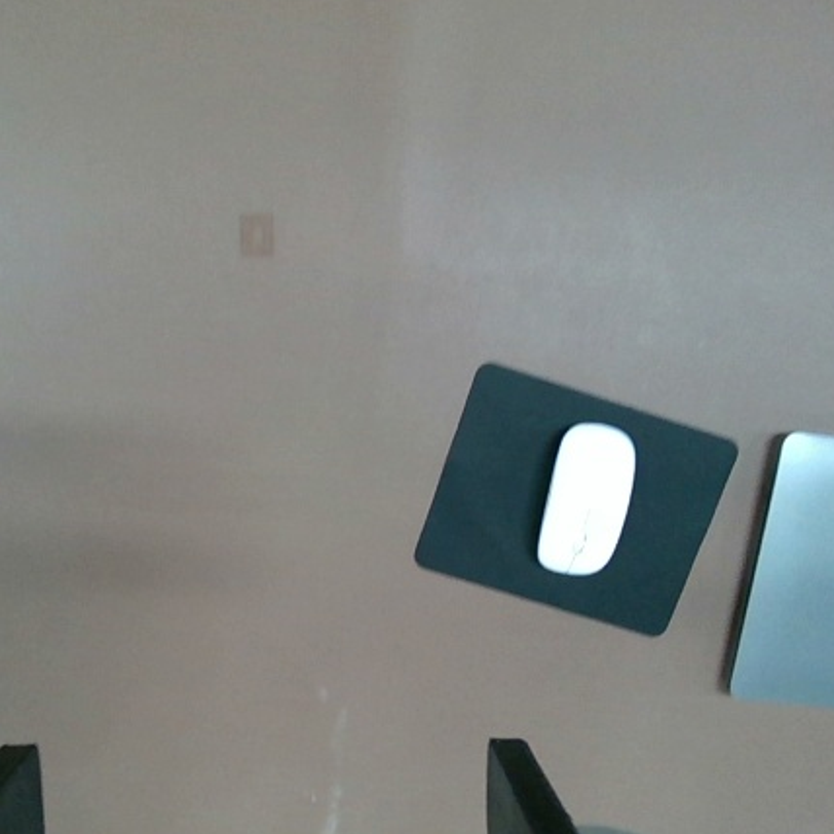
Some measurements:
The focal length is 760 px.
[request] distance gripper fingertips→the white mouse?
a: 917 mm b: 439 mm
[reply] b
